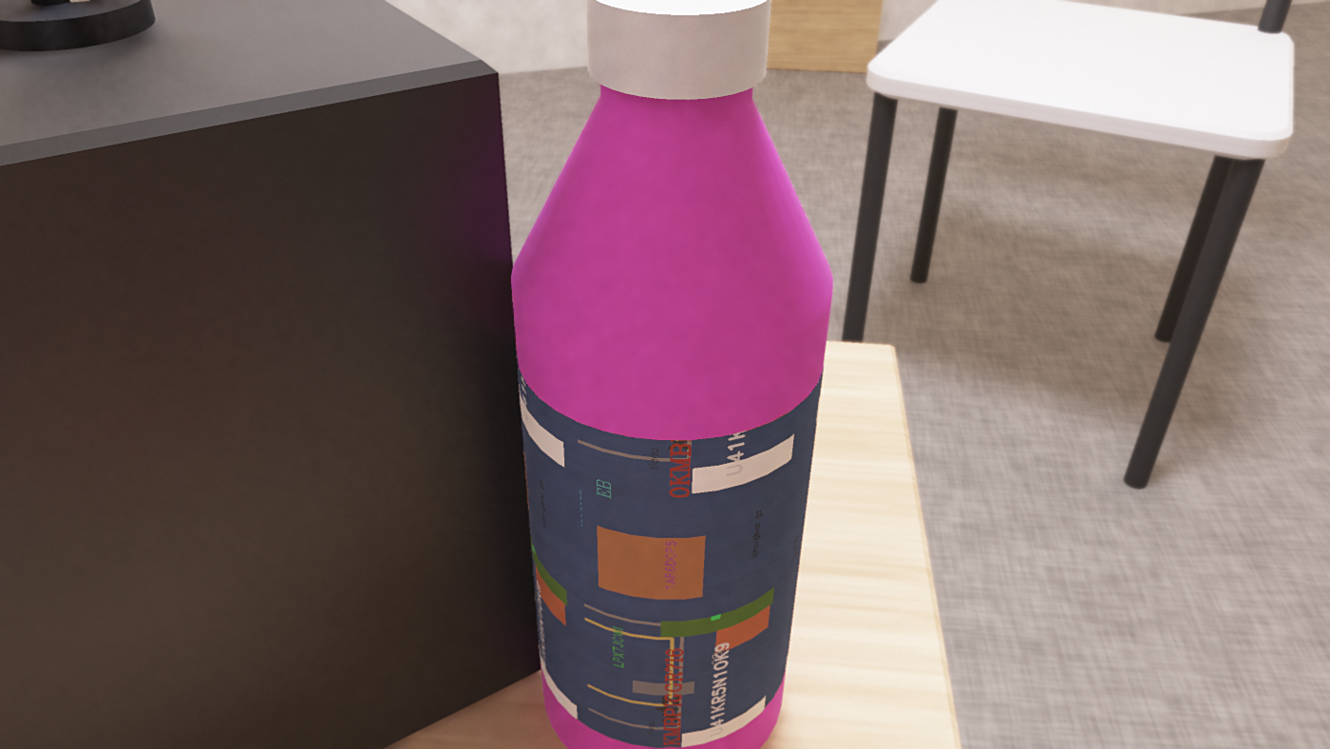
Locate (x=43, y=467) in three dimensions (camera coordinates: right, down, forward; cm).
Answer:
(-9.9, 1.5, 16.5)

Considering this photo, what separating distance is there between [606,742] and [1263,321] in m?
1.685

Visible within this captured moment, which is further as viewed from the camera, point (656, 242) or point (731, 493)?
point (731, 493)

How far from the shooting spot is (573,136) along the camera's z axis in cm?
220.3

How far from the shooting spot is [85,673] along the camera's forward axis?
0.616 ft

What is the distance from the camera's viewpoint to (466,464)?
21.6 centimetres

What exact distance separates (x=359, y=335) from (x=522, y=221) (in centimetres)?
171.0

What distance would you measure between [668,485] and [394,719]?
103 millimetres

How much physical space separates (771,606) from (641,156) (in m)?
0.101

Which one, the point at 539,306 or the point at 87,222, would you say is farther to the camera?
the point at 539,306

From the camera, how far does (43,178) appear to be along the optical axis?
14.5 cm

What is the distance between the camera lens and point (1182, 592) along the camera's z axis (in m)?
1.137

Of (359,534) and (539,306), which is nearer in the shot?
(539,306)

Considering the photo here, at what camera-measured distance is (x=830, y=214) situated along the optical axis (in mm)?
1909

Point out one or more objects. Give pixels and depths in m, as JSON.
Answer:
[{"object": "bottle", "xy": [670, 389], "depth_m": 0.175}]

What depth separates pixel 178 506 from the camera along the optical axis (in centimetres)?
18.2

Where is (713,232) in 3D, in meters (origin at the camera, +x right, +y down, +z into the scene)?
(0.008, -0.023, 0.170)

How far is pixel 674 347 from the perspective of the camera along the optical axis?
0.171 meters
